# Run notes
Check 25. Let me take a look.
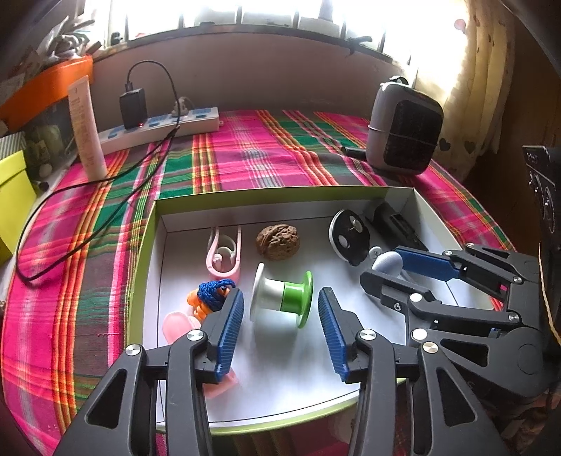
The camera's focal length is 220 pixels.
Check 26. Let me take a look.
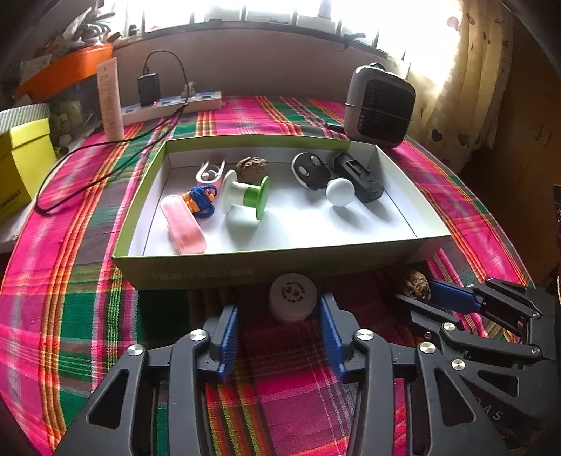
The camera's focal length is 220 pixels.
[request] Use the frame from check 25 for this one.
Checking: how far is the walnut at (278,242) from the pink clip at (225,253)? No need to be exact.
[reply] 0.04 metres.
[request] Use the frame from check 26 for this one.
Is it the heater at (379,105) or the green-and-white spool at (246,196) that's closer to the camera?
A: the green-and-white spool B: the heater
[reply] A
